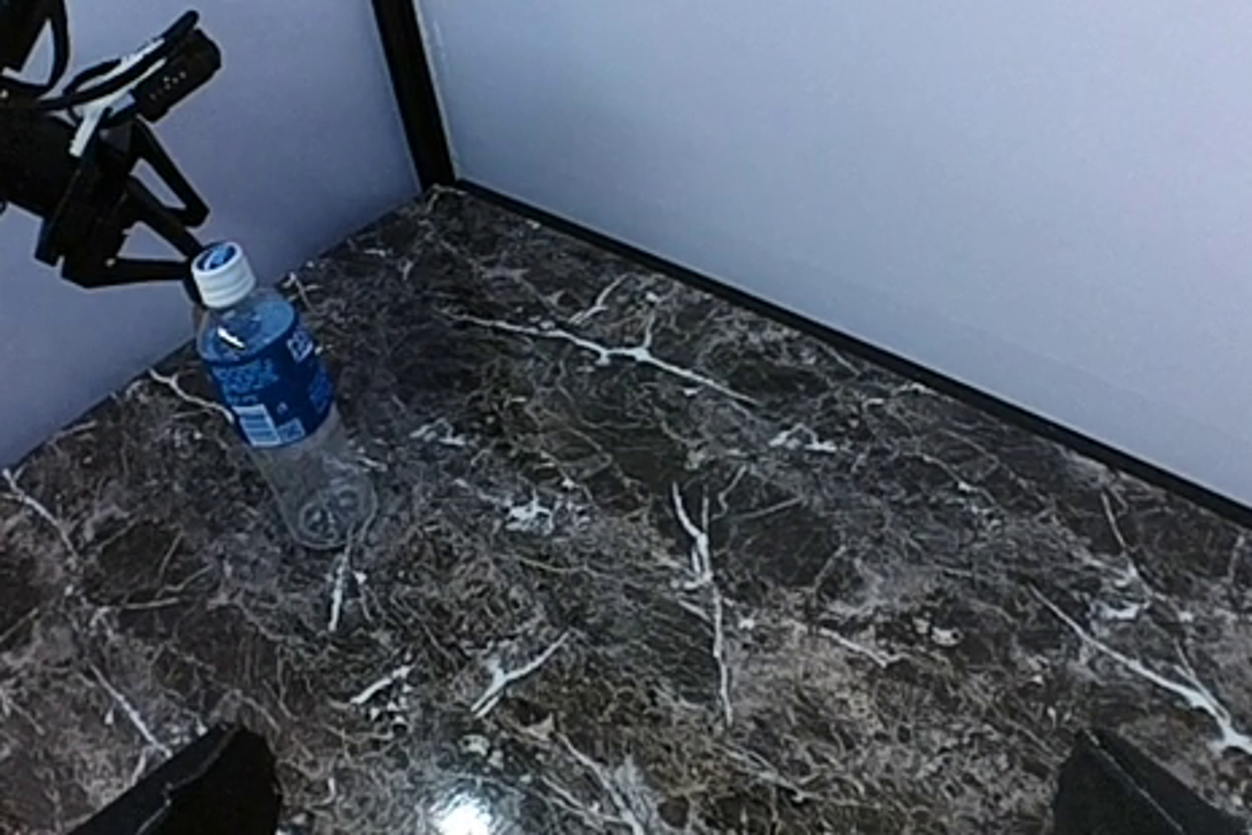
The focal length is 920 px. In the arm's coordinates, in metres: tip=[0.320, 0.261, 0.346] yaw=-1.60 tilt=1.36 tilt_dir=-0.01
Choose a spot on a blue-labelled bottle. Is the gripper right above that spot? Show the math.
Blue-labelled bottle: pixel (270, 389)
Going straight down, the gripper lands: below the image
Error right in the image: about -0.235 m
Error up in the image: about 0.312 m
Image right, in the arm's axes = (cos(yaw), sin(yaw)) = (cos(-1.60), sin(-1.60)) = (-0.029, -1.000)
Image up, in the arm's axes = (-sin(yaw), cos(yaw)) = (1.000, -0.029)
Move = error right * image right + error up * image up = -0.235 * (-0.029, -1.000) + 0.312 * (1.000, -0.029) = (0.319, 0.226) m
New position = tip + move = (0.320, 0.261) + (0.319, 0.226) = (0.639, 0.487) m
Length of the move = sqrt(0.319^2 + 0.226^2) = 0.391 m
Lined up (within 0.02 m)? 0.391 >= 0.02, so no
